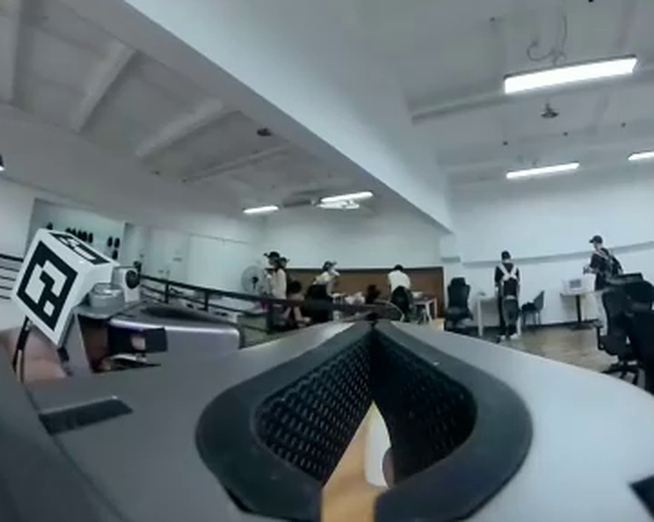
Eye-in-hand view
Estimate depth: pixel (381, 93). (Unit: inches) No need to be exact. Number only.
95
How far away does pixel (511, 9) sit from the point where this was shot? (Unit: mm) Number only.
1463
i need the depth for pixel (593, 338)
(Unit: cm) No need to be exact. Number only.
326
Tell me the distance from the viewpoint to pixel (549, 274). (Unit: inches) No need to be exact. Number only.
173
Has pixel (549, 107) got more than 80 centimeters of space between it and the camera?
Yes.
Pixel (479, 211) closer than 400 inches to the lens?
Yes.
